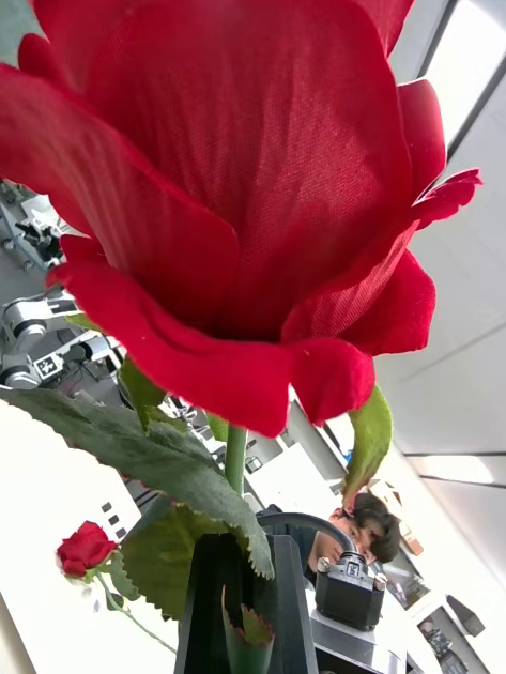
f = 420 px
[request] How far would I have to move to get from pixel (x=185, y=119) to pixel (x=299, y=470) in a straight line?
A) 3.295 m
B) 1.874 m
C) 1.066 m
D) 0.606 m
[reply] A
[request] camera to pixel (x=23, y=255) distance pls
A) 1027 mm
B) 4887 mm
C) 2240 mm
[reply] B
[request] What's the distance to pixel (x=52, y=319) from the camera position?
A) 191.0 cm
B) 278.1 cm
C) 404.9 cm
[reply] A
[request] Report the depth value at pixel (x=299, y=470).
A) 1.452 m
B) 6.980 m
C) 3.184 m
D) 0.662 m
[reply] C
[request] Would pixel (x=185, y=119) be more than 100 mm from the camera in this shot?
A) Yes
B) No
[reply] B
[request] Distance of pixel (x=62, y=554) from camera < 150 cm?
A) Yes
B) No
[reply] A
